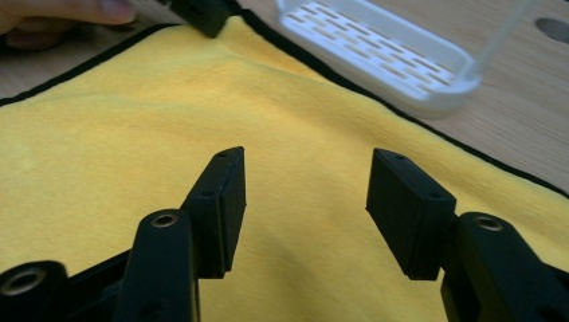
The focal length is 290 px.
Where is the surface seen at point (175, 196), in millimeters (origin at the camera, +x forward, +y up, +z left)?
(155, -19, 58)

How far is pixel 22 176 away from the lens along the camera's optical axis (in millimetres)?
150

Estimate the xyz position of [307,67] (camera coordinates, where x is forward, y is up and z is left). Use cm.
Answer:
(21.1, 6.7, -1.7)

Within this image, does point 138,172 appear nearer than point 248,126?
Yes

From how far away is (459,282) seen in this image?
6.6cm

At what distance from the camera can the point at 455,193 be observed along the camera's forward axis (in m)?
0.169

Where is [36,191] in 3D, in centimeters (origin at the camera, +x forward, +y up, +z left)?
(14.7, -1.6, 12.6)

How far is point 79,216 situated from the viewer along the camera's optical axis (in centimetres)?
14.3

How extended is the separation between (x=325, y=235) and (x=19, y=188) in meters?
0.157

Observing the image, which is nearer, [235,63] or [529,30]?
[235,63]

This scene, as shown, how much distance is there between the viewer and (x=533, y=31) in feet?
0.977

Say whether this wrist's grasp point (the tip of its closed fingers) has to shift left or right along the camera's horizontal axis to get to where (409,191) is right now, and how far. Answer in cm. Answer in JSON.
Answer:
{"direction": "right", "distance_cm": 2.5}

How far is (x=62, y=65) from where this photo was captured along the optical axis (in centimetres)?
20.5

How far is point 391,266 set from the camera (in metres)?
0.145

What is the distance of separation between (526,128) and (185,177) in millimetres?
241

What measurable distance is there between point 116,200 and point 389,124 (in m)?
0.162

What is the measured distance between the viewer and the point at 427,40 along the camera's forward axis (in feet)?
0.739

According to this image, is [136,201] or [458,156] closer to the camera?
[136,201]

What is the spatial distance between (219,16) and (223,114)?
8.1 centimetres

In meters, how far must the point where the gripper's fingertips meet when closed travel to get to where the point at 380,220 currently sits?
0.031

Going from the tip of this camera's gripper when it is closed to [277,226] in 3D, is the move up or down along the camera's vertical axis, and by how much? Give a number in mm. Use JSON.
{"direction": "down", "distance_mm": 27}

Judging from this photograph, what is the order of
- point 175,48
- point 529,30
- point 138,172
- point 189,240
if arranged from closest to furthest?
point 189,240 < point 138,172 < point 175,48 < point 529,30

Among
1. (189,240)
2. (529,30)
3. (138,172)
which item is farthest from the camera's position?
(529,30)

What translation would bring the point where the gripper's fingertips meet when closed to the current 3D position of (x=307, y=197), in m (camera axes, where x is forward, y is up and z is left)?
(0.050, -0.014, -0.004)

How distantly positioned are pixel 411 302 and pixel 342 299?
3.3cm

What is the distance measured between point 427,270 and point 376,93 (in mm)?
159

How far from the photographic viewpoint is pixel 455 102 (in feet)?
0.645
